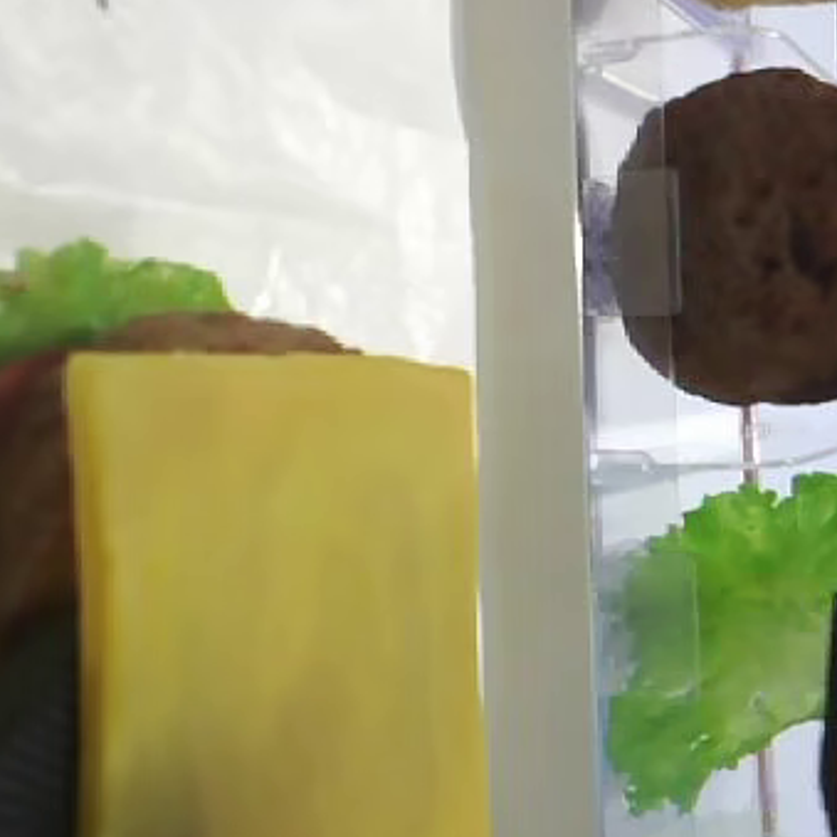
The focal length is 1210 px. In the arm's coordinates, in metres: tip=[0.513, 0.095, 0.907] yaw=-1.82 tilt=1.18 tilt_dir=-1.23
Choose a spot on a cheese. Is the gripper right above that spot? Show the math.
Cheese: at (275, 680)
Spot straight below the gripper: (256, 673)
Gap right in the image ≈ 0.003 m
Gap up in the image ≈ 0.000 m
Image right, in the arm's axes = (cos(yaw), sin(yaw)) = (cos(-1.82), sin(-1.82)) = (-0.247, -0.969)
Image up, in the arm's axes = (-sin(yaw), cos(yaw)) = (0.969, -0.247)
Move = gap right · image right + gap up · image up = 0.003 · (-0.247, -0.969) + 0.000 · (0.969, -0.247) = (-0.001, -0.003) m
Goal = tip + move = (0.513, 0.095) + (-0.001, -0.003) = (0.512, 0.092) m
Distance to move = √((-0.001)² + (-0.003)²) = 0.003 m
Lined up (within 0.02 m)? 0.003 < 0.02, so yes
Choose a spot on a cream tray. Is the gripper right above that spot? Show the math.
Cream tray: at (522, 356)
Spot straight below the gripper: (256, 673)
Gap right in the image ≈ 0.138 m
Gap up in the image ≈ 0.064 m
Image right, in the arm's axes = (cos(yaw), sin(yaw)) = (cos(-1.82), sin(-1.82)) = (-0.247, -0.969)
Image up, in the arm's axes = (-sin(yaw), cos(yaw)) = (0.969, -0.247)
Move = gap right · image right + gap up · image up = 0.138 · (-0.247, -0.969) + 0.064 · (0.969, -0.247) = (0.028, -0.150) m
Goal = tip + move = (0.513, 0.095) + (0.028, -0.150) = (0.541, -0.055) m
Distance to move = √(0.028² + (-0.150)²) = 0.153 m
Lined up (within 0.02 m)? 0.153 ≥ 0.02, so no
